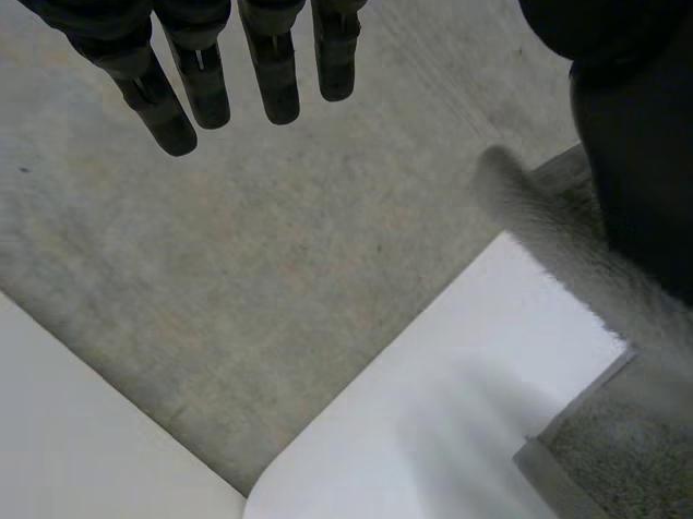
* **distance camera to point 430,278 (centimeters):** 56
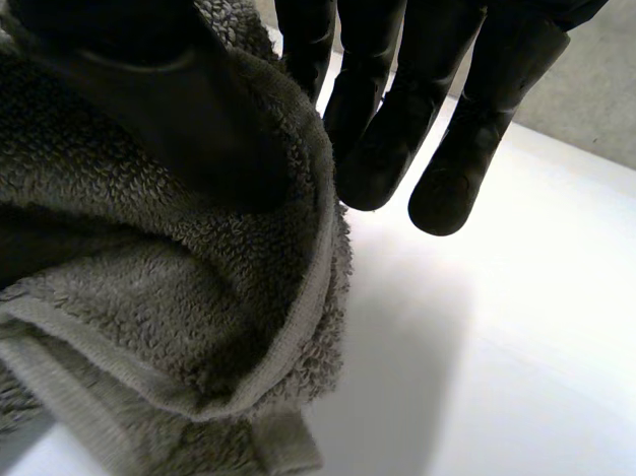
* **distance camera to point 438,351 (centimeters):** 28
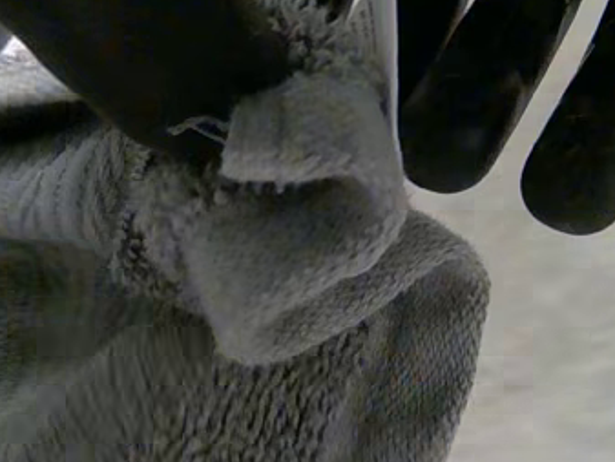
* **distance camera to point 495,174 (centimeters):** 69
